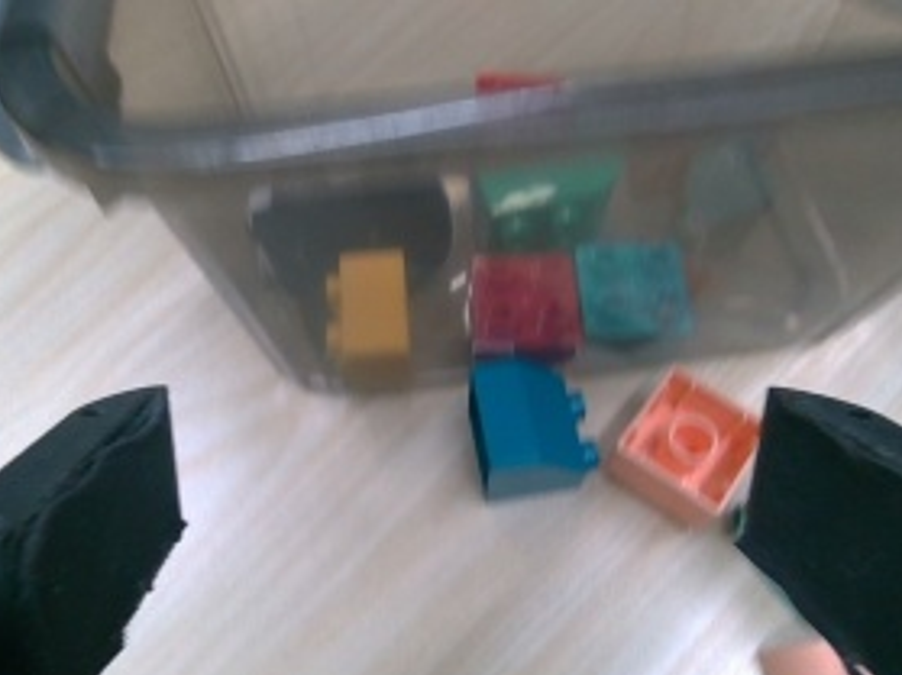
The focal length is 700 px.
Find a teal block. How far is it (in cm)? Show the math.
Pixel: (628, 272)
Edges: (581, 294), (688, 287)
Size in pixels = √((688 − 581)² + (294 − 287)²) = 107 px
Actual size ≈ 2.7 cm
Depth = focal length × actual size / size in pixels = 700 × 2.7 / 107 = 17.7 cm
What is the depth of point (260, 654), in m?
0.199
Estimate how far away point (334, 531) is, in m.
0.213
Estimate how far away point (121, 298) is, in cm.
25.4
